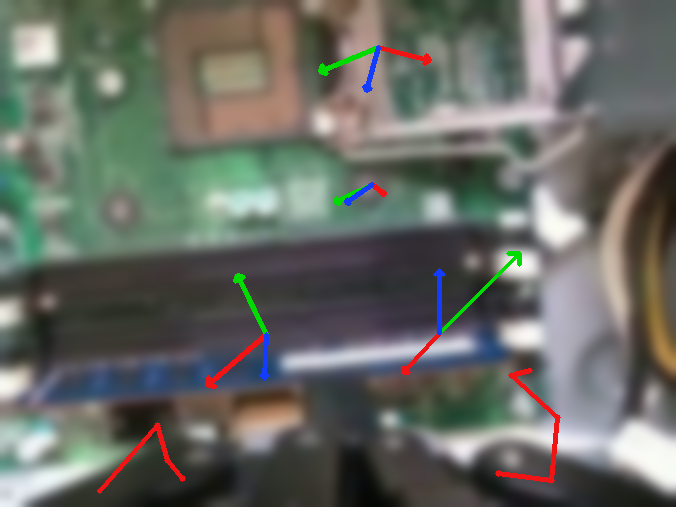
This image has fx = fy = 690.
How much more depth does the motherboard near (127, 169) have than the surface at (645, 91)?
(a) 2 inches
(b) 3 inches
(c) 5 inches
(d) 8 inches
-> a
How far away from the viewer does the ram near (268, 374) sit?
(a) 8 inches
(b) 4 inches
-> a
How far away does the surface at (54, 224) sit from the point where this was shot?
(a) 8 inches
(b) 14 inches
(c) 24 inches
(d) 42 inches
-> a
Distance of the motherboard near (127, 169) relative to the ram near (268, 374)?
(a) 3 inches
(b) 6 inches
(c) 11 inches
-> a
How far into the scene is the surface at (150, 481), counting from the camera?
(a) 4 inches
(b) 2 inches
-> a
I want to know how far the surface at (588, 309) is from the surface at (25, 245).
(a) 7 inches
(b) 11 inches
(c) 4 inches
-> a
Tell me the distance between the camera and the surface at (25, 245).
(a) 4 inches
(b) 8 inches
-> b
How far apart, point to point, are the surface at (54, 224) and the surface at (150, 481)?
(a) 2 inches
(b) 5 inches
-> b
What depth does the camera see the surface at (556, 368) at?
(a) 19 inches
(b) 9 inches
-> b
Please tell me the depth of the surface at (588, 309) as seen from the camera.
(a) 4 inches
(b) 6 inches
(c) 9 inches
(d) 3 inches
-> c
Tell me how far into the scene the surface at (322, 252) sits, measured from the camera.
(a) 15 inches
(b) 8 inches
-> b
